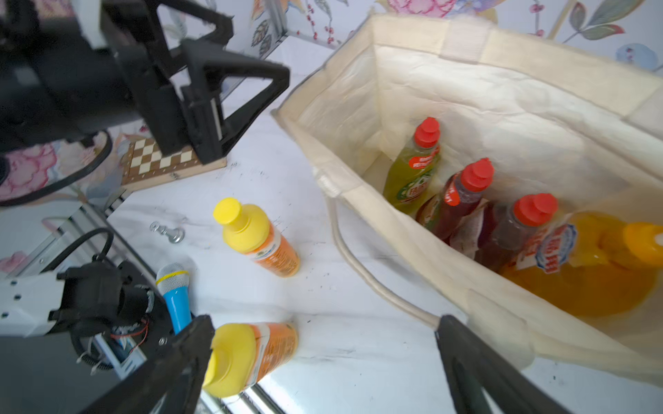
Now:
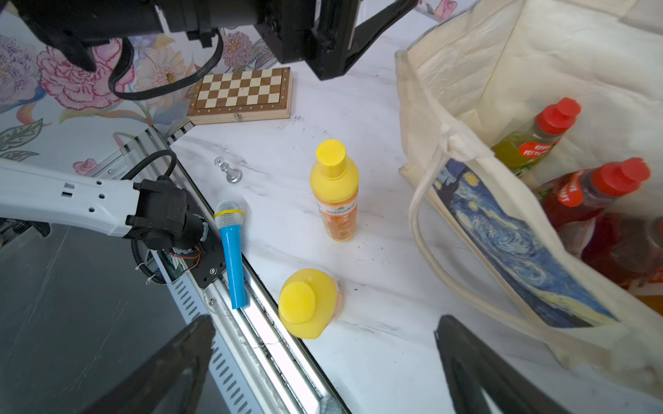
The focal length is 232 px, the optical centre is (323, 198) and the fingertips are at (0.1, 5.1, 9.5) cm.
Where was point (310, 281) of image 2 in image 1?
[219, 339]
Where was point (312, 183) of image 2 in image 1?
[225, 239]
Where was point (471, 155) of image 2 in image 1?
[336, 191]
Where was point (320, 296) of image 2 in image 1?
[232, 350]
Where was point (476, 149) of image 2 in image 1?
[342, 184]
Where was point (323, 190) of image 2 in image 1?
[235, 243]
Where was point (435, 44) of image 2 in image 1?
[306, 97]
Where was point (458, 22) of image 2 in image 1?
[318, 78]
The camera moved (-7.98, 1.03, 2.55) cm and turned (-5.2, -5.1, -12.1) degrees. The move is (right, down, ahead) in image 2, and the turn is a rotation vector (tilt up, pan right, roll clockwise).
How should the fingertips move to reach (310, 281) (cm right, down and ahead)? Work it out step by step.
In image 1: (219, 339)
Lens distortion: small
Corrected for the turn = (219, 339) rotated by (5.2, 5.1, 12.1) degrees = (224, 287)
Shift in x = 224 - 310 = -86 px
Pixels from centre = 224 - 323 = -99 px
Depth = (focal length × move right - pixels from centre × move ahead) / shift = (232 × (-7.98) - (-99) × 2.55) / (-86) = (-1851.36 - (-252.45)) / (-86) = -1598.91 / (-86) = 18.6 cm
Right of the camera ≈ -1.1 cm
Down from the camera ≈ 6.2 cm
From the fingertips = (right, down, depth) - fingertips = (-1.1, 6.2, 18.6) - (0.1, 5.1, 9.5) = (-1.2, 1.1, 9.1) cm
If I closed now, would that point be between the fingertips? no
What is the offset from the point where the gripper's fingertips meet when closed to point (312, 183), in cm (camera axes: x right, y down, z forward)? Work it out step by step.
In image 1: (225, 239)
Lens distortion: small
Corrected for the turn = (225, 239) rotated by (5.2, 5.1, 12.1) degrees = (245, 198)
Shift in x = 245 - 312 = -67 px
Pixels from centre = 245 - 323 = -78 px
Depth = (focal length × move right - pixels from centre × move ahead) / shift = (232 × (-7.98) - (-78) × 2.55) / (-67) = (-1851.36 - (-198.9)) / (-67) = -1652.46 / (-67) = 24.7 cm
Right of the camera = (x - centre x) × depth / focal length = (312 - 323) × 24.7 / 232 = -1.2 cm
Down from the camera = (y - centre y) × depth / focal length = (183 - 198) × 24.7 / 232 = -1.6 cm
From the fingertips = (right, down, depth) - fingertips = (-1.2, -1.6, 24.7) - (0.1, 5.1, 9.5) = (-1.3, -6.7, 15.2) cm
If I closed now, would that point be between the fingertips? no
